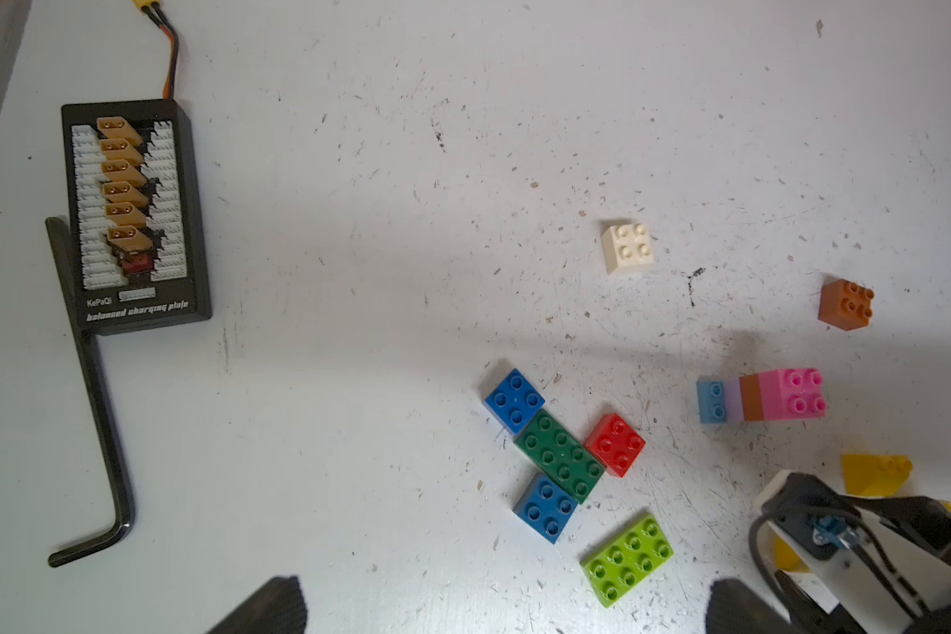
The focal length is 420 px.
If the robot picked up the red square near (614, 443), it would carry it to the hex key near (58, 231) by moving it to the left in the frame.
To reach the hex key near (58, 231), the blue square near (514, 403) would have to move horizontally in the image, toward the left.
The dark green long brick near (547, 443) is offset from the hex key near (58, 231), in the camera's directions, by 32.0 centimetres right, 13.4 centimetres down and 3.0 centimetres forward.
